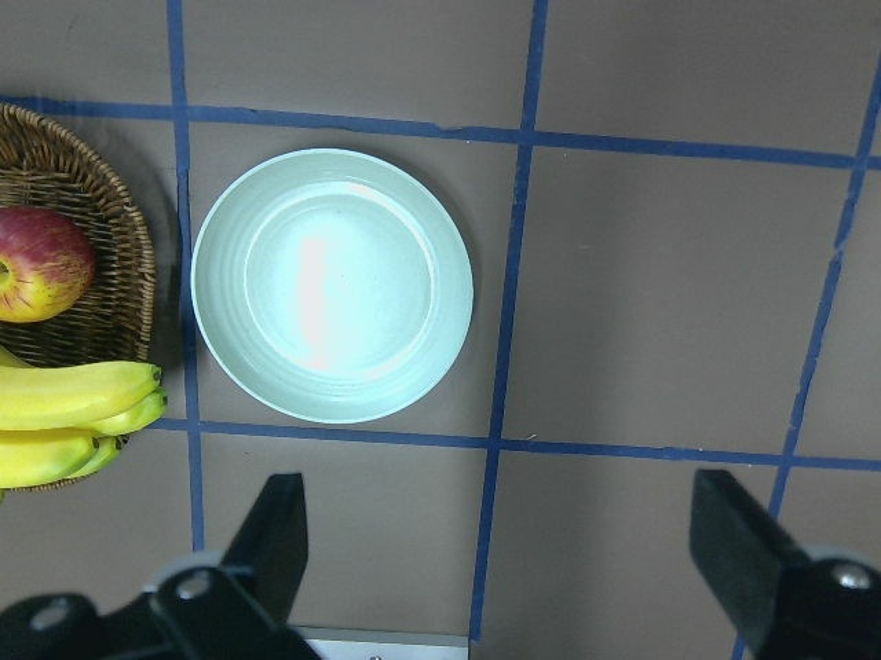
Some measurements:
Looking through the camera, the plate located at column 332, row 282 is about four hundred sixty-seven millimetres away.
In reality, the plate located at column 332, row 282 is one hundred ninety-six millimetres wide.
